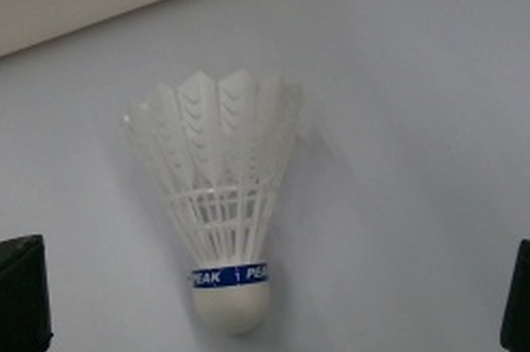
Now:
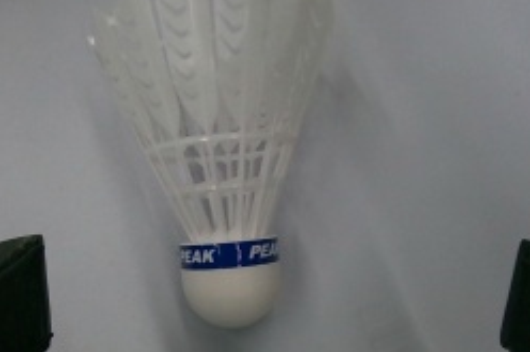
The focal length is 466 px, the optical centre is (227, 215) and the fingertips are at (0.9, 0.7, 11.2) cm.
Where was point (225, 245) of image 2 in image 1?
[227, 268]
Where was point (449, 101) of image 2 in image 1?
[402, 154]
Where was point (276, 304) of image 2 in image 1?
[268, 314]
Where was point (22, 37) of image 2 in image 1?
[58, 107]
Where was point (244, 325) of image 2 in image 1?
[242, 331]
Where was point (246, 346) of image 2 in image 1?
[244, 349]
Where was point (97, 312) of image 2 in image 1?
[121, 326]
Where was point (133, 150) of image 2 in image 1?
[149, 197]
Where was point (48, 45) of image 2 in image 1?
[79, 115]
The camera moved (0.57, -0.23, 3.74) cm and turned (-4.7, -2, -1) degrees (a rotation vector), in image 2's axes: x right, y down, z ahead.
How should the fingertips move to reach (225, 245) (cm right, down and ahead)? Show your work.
In image 1: (227, 268)
Lens distortion: small
With the camera's turn undone = (227, 268) rotated by (4.7, 2, 1) degrees = (243, 230)
Parallax in x = 243 - 225 = 18 px
Pixels from centre = 243 - 227 = 16 px
Depth = (focal length * move right - pixels from centre * move ahead) / parallax = (466 * 0.57 - 16 * 3.74) / 18 = (265.62 - 59.84) / 18 = 205.78 / 18 = 11.4 cm
Right of the camera = (x - centre x) * depth / focal length = (225 - 227) * 11.4 / 466 = 0.0 cm
Down from the camera = (y - centre y) * depth / focal length = (245 - 215) * 11.4 / 466 = 0.7 cm
Offset = (right, down, depth) - fingertips = (0.0, 0.7, 11.4) - (0.9, 0.7, 11.2) = (-0.9, 0.0, 0.2) cm
Is that point where the fingertips would close? yes
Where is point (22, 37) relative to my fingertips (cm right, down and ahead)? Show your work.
In image 1: (58, 107)
Lens distortion: small
With the camera's turn undone = (58, 107) rotated by (4.7, 2, 1) degrees = (75, 65)
Parallax in x = 75 - 22 = 53 px
Pixels from centre = 75 - 227 = -152 px
Depth = (focal length * move right - pixels from centre * move ahead) / parallax = (466 * 0.57 - (-152) * 3.74) / 53 = (265.62 - (-568.48)) / 53 = 834.1 / 53 = 15.7 cm
Right of the camera = (x - centre x) * depth / focal length = (22 - 227) * 15.7 / 466 = -6.9 cm
Down from the camera = (y - centre y) * depth / focal length = (37 - 215) * 15.7 / 466 = -6.0 cm
Offset = (right, down, depth) - fingertips = (-6.9, -6.0, 15.7) - (0.9, 0.7, 11.2) = (-7.8, -6.7, 4.5) cm
Is that point where the fingertips would close? no
